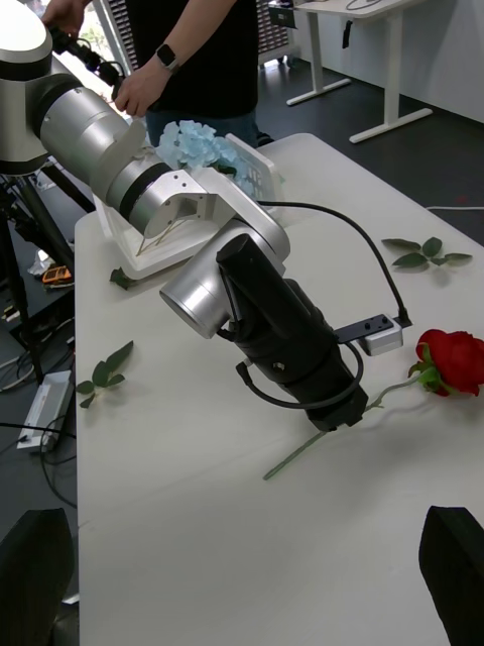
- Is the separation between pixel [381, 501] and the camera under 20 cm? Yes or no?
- No
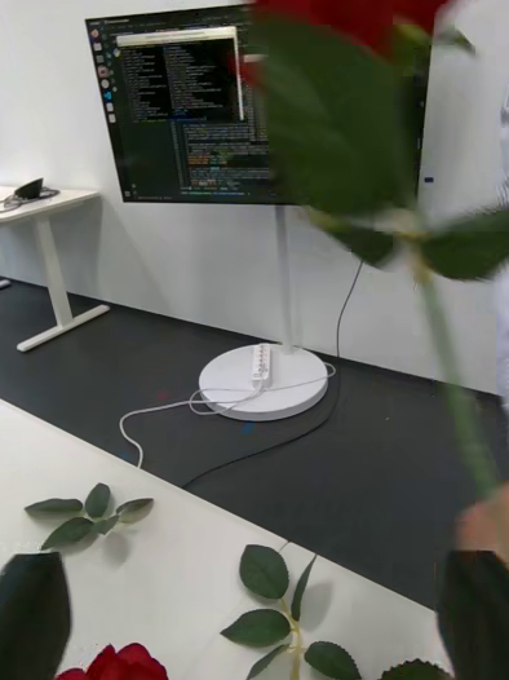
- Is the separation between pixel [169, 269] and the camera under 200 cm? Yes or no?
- No
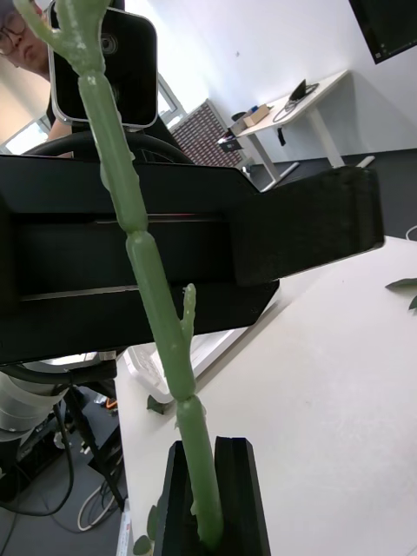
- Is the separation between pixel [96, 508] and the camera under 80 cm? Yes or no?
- No
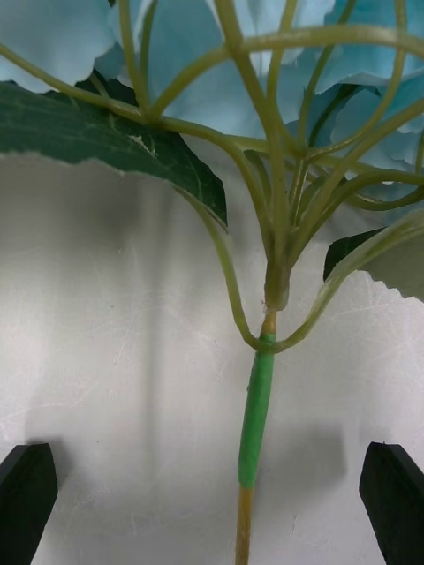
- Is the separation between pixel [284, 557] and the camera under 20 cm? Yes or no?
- Yes
